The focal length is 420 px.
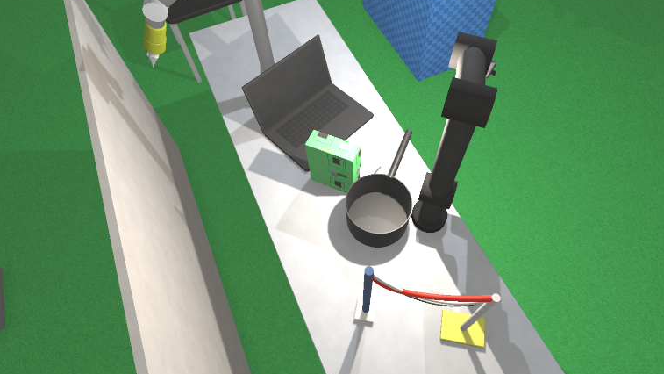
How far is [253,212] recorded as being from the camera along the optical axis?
7.070 ft

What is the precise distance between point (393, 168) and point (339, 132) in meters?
0.299

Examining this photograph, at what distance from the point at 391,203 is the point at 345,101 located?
0.449m

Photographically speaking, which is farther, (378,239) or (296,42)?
(296,42)

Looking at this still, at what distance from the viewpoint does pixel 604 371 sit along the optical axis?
5.625 feet

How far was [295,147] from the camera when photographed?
1.483m

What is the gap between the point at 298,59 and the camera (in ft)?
4.786

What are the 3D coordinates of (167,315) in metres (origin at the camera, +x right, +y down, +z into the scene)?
(-0.396, 0.309, 1.042)

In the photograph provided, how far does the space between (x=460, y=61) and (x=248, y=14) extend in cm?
70.0

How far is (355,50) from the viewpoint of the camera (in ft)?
8.797

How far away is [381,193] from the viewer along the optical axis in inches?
54.63

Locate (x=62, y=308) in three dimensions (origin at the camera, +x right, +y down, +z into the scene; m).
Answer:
(-1.207, 0.545, 1.965)

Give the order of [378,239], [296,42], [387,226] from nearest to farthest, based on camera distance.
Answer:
[378,239] → [387,226] → [296,42]

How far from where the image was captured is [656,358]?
172.7 cm

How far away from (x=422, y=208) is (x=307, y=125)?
1.732ft

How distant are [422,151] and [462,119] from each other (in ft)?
4.787

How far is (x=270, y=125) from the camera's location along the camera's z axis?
1518 millimetres

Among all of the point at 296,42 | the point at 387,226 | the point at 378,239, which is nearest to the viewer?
the point at 378,239

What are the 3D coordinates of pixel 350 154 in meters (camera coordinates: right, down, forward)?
(0.054, -0.095, 1.224)

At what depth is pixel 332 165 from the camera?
4.206ft

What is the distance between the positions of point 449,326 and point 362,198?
1.526ft

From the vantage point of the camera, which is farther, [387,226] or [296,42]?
[296,42]
